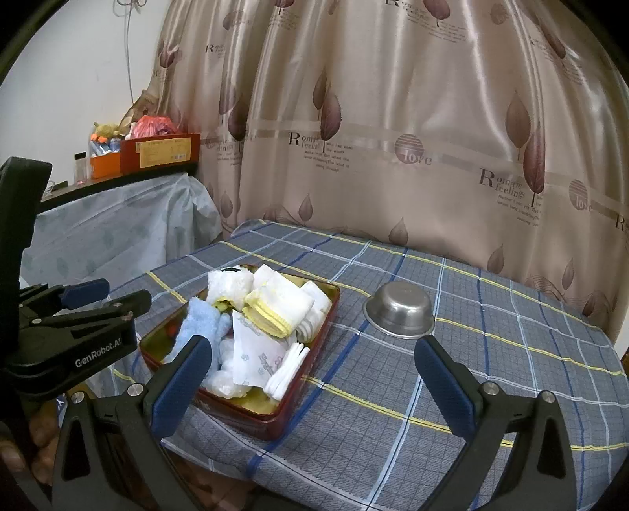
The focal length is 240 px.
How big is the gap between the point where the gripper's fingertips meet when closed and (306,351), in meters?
0.10

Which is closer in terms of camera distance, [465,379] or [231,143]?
[465,379]

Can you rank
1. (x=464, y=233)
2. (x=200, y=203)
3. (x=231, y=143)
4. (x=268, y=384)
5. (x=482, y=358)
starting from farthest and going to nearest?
(x=200, y=203)
(x=231, y=143)
(x=464, y=233)
(x=482, y=358)
(x=268, y=384)

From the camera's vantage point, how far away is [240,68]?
0.55 m

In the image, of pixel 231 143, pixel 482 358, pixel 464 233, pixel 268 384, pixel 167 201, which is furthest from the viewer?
pixel 167 201

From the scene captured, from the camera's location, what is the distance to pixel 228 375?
0.21 metres

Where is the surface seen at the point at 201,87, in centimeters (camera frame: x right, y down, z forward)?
(-47.8, -75.9, 73.7)

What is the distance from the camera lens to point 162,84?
0.78 m

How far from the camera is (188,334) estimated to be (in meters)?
0.24

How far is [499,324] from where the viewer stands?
0.36 m

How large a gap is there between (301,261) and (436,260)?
1.121 ft

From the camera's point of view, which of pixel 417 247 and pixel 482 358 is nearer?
pixel 482 358

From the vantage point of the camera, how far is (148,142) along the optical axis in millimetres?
641

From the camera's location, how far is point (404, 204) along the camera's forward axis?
56.9cm

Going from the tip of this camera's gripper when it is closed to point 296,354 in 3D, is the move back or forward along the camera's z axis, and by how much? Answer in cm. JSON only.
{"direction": "forward", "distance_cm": 8.8}

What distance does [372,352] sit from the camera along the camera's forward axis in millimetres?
307

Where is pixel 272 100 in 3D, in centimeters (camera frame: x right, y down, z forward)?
(-12.4, -49.7, 59.2)

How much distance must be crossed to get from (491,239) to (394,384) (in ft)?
1.58

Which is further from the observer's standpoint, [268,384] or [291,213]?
[291,213]

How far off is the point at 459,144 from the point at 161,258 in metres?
1.02

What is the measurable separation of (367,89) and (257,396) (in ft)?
2.20

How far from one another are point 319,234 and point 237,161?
350 mm

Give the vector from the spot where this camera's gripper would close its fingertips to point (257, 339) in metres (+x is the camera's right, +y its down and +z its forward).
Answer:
(-0.062, 0.042, 0.122)

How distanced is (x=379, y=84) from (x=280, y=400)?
67.1 centimetres

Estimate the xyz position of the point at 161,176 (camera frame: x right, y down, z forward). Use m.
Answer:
(-0.589, -0.351, 0.760)

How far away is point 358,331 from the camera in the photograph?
0.34m

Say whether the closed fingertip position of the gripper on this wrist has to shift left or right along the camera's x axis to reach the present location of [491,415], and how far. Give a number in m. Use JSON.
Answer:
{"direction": "right", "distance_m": 0.053}
